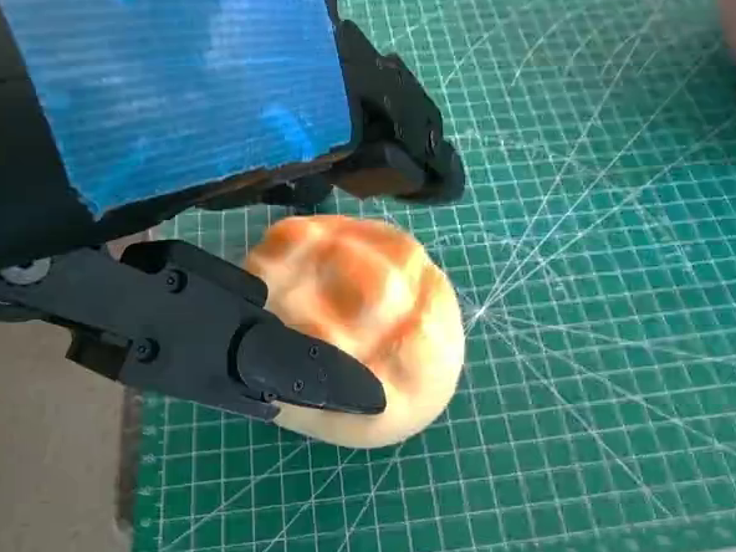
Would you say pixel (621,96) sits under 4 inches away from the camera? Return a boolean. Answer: false
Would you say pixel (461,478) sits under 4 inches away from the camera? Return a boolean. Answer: false
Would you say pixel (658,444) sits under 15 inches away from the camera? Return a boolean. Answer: true
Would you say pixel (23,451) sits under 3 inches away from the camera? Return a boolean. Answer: false
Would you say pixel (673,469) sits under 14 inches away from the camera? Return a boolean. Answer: true
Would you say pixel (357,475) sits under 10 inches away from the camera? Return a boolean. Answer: true
